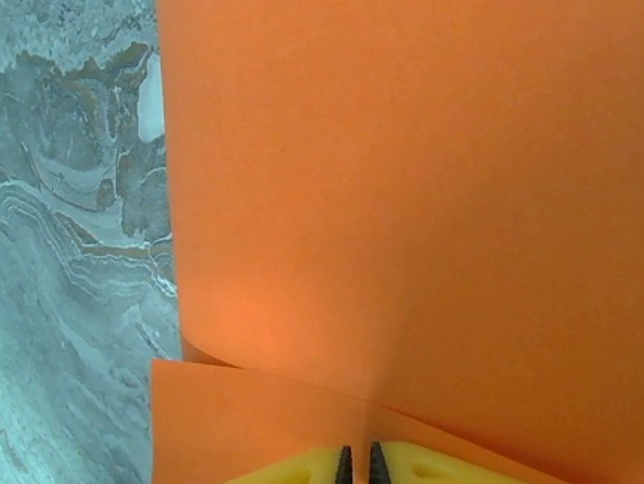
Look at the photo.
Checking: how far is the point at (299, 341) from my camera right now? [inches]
The depth is 4.0in.
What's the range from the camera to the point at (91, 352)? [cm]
I'd estimate 16.1cm.
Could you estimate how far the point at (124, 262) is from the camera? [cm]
Looks like 14.1cm.
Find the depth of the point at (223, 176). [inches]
4.2in, roughly.
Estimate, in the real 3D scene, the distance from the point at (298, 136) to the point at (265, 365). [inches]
Approximately 1.7in.
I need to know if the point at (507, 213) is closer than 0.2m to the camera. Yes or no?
yes
